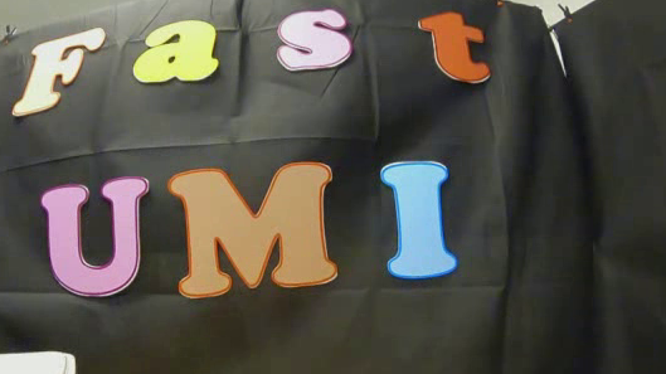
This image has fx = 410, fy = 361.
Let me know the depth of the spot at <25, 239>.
32.9 in

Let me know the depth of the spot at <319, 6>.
42.8 in

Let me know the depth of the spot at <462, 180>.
38.9 in

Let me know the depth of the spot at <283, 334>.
33.5 in

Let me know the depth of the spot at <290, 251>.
35.4 in

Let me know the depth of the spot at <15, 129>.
35.6 in

